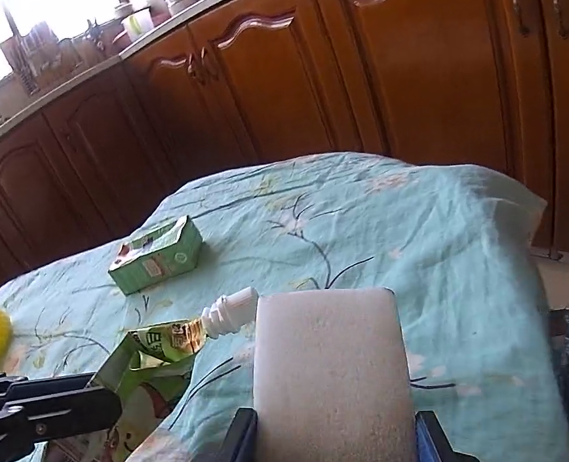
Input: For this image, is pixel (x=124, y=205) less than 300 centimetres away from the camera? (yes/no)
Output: Yes
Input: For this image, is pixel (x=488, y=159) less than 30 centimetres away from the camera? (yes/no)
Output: No
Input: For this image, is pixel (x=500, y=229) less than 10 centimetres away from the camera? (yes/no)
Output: No
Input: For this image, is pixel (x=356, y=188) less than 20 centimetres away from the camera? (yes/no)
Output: No
